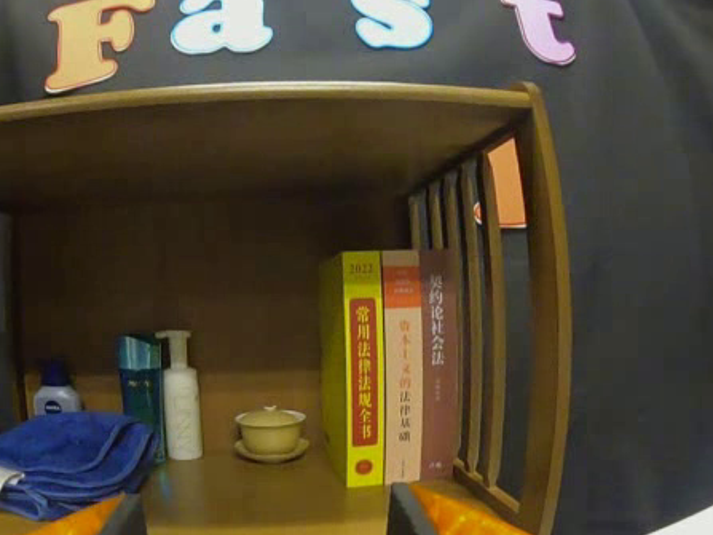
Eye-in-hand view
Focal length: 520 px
Let me know the depth of the blue towel near column 51, row 460. Report lengths in centimeters. Number only. 39.1
Let me know the depth of the desk near column 256, row 524. Report lengths in centimeters. Number only. 40.1
Let me know the depth of the spot at column 40, row 198. Report lengths in centimeters. Number only. 55.4
Let me know the depth of the spot at column 58, row 449. Report lengths in centimeters. Number only. 40.6
